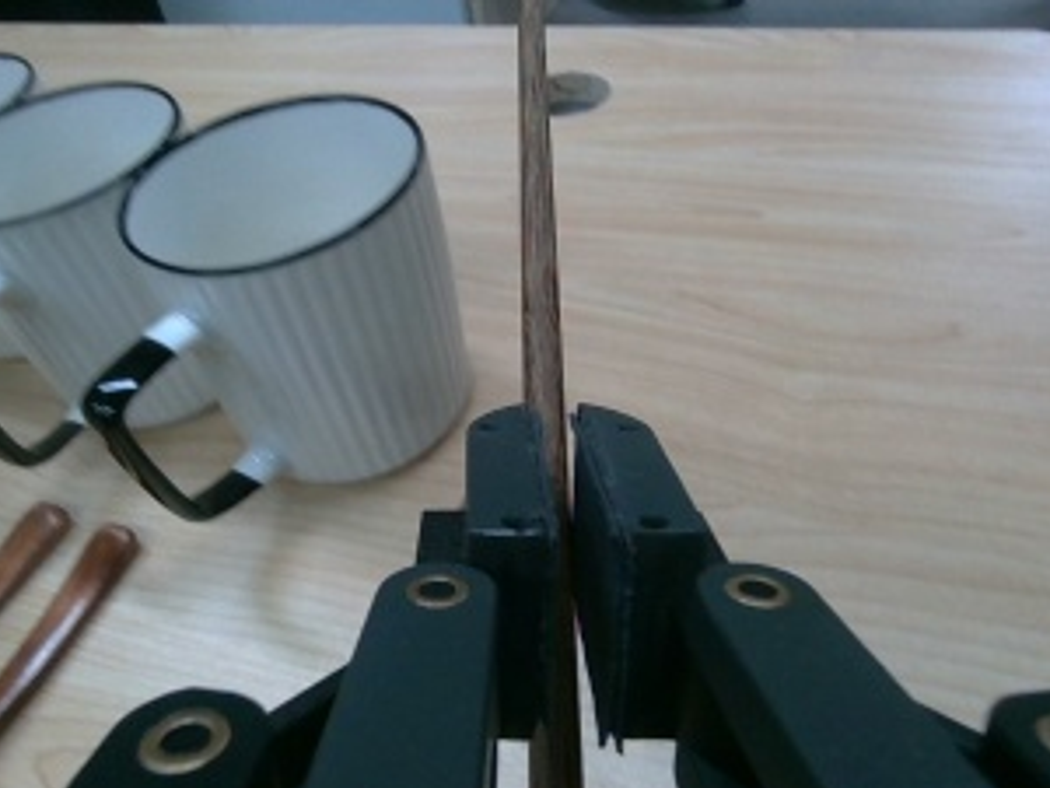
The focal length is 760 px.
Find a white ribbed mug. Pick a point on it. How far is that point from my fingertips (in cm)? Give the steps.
Where the fingertips would meet: pixel (548, 464), depth ≈ 11.2 cm
White ribbed mug: pixel (281, 218), depth ≈ 25.7 cm
Ahead = object depth − fingertip depth = 25.7 − 11.2 = 14.5 cm
Right of the fingertips ≈ -7.9 cm
Down from the fingertips ≈ -7.4 cm
Total distance = √(ahead² + right² + down²) = √(14.5² + (-7.9)² + (-7.4)²) = 18.1 cm
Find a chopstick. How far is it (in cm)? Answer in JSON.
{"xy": [40, 534], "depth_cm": 25.4}
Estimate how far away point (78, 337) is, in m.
0.243
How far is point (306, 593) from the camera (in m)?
0.232
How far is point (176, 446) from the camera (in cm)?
28.0
